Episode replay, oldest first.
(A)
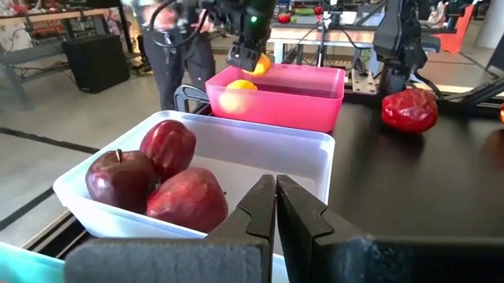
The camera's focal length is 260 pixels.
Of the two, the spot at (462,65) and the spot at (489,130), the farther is the spot at (462,65).
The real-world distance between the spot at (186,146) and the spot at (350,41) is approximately 56.1 inches.
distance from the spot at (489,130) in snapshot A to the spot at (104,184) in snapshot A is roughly 23.9 inches
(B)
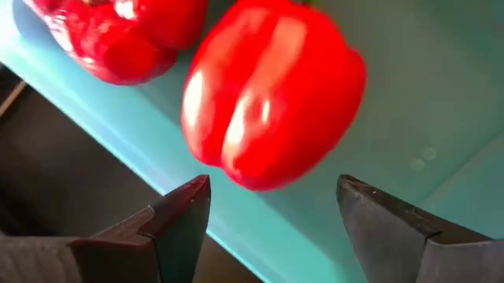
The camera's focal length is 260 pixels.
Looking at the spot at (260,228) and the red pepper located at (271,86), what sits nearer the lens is the red pepper located at (271,86).
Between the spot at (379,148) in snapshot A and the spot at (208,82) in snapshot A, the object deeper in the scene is the spot at (208,82) in snapshot A.
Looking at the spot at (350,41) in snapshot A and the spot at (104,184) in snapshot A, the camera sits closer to the spot at (104,184) in snapshot A.
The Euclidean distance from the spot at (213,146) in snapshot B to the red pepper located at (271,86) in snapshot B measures 1.4 inches.
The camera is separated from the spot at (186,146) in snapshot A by 13.1 inches.
